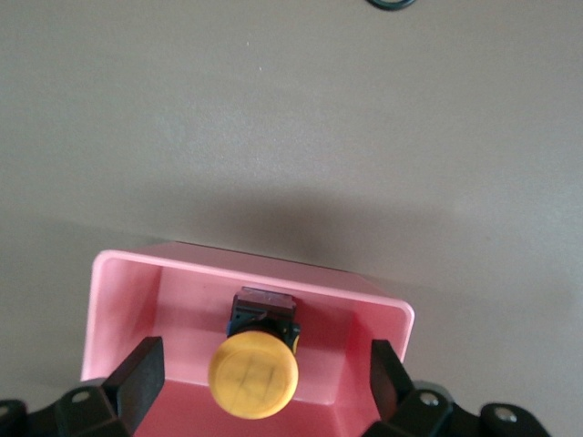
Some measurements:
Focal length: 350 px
<question>Pixel (127, 348) is how far from the camera?
1: 36.9 centimetres
2: 19.1 centimetres</question>
<answer>2</answer>
<question>Can you tell if the yellow button at (253, 373) is closer to the camera than pixel (414, 364)?
1: No
2: Yes</question>
<answer>2</answer>
<question>Give the depth of the pink tray at (173, 265) relative to the camera.
1: 15.3 centimetres
2: 9.2 centimetres</question>
<answer>1</answer>
<question>For my depth test, please say which of pixel (107, 287) and pixel (405, 278) is the farther object.
1: pixel (405, 278)
2: pixel (107, 287)</question>
<answer>1</answer>
<question>Need to know the nearer one: pixel (260, 368) or pixel (512, 364).
1: pixel (260, 368)
2: pixel (512, 364)</question>
<answer>1</answer>
<question>Please tell me the depth of pixel (563, 129) as seen from the camera.
1: 5.8 centimetres
2: 14.2 centimetres
3: 9.0 centimetres
4: 22.3 centimetres</question>
<answer>4</answer>
